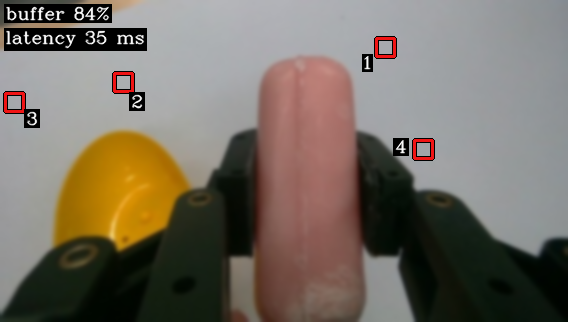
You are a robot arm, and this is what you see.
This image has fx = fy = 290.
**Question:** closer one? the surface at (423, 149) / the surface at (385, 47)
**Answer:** the surface at (423, 149)

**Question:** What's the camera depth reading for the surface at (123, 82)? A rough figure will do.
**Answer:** 10 inches

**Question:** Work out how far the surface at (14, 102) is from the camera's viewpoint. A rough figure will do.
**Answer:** 10 inches

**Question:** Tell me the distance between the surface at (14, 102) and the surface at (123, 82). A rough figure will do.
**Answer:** 4 inches

